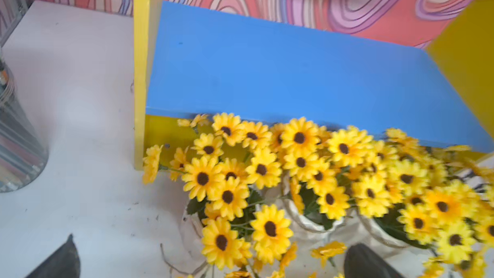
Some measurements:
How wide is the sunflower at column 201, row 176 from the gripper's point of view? 3.4cm.
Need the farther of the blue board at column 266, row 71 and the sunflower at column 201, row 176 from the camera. The blue board.
